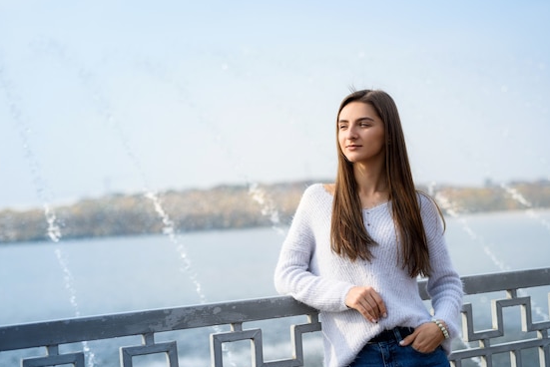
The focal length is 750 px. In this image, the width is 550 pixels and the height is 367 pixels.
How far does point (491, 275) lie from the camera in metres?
2.58

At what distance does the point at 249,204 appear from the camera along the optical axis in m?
33.7

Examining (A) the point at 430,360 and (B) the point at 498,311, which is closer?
(A) the point at 430,360

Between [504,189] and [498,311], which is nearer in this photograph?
[498,311]

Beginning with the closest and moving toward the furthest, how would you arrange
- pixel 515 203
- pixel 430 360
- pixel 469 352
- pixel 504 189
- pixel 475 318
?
pixel 430 360 → pixel 469 352 → pixel 475 318 → pixel 504 189 → pixel 515 203

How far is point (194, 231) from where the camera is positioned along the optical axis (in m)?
40.2

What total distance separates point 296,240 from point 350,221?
19cm

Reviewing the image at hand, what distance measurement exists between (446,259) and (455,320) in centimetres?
19

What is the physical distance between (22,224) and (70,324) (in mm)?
33229

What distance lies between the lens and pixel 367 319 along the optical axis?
2.06 metres

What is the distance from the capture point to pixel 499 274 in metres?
2.59

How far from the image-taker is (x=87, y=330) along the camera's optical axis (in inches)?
79.2

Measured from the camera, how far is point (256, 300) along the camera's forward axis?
2.23m

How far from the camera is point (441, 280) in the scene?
7.39ft

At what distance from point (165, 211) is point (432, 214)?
119 feet

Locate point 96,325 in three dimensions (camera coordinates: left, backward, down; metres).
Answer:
(0.48, -2.02, 0.38)

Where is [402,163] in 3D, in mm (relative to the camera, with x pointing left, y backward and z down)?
(-373, -2183, -60)

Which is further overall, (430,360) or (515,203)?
(515,203)

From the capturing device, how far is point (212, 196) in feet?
95.5

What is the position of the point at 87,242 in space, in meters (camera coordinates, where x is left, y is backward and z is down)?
(10.48, -42.04, 3.32)

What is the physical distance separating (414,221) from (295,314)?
0.47 metres

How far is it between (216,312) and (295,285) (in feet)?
0.80

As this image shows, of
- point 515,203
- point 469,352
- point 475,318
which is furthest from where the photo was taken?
point 515,203
